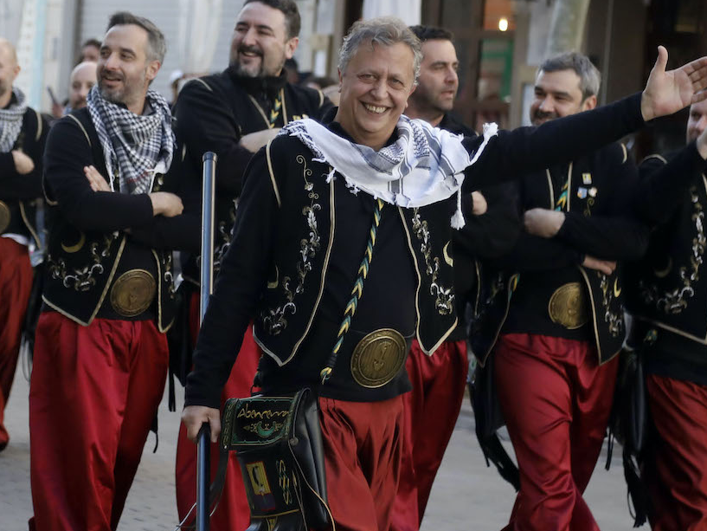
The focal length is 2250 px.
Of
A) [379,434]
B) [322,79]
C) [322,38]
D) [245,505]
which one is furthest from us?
[322,38]

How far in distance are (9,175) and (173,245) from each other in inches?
117

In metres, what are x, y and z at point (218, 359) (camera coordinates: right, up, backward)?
(-0.34, -0.24, -5.66)

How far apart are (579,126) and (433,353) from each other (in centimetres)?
156

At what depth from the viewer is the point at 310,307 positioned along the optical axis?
5.67 m

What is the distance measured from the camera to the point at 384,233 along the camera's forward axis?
226 inches

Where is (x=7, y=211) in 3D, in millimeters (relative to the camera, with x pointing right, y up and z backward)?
(-1678, 260, -10825)

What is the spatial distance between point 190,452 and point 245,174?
3.70 feet

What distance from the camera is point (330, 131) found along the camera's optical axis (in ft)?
19.0

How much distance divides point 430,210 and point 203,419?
803mm

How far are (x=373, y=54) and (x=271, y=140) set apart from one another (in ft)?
1.14

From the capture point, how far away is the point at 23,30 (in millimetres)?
27137

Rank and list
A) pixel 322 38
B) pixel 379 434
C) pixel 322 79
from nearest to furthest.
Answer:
pixel 379 434 → pixel 322 79 → pixel 322 38

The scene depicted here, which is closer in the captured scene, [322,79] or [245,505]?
[245,505]

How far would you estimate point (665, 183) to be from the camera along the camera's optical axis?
24.3ft

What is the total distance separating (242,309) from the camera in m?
5.72

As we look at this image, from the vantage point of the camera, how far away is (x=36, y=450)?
24.0 feet

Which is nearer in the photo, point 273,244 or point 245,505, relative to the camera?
point 273,244

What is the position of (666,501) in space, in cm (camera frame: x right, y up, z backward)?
(106, -80, -773)

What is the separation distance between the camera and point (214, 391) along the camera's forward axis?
223 inches

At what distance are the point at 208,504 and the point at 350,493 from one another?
64 centimetres

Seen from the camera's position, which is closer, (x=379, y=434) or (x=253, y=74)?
(x=379, y=434)

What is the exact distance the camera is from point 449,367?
7557mm
